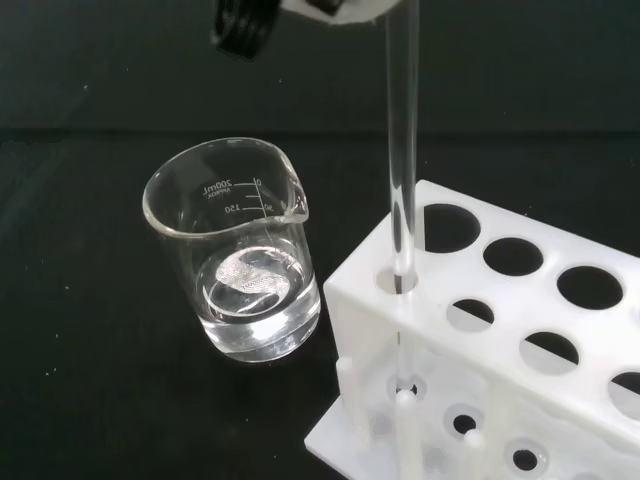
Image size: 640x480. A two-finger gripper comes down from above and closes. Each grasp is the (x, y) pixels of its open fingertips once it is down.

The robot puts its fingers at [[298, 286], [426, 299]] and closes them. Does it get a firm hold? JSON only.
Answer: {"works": false, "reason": "misses"}

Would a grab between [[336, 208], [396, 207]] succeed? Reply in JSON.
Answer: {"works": false, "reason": "misses"}

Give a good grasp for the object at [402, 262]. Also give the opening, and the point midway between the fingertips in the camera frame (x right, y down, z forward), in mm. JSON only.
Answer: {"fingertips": [[363, 251], [446, 251]], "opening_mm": 31, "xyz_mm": [31, 4, 230]}

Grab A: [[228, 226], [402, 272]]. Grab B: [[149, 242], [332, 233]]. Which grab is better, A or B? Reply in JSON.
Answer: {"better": "B", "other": "blocked"}

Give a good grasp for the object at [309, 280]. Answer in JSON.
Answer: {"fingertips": [[141, 262], [323, 200]]}

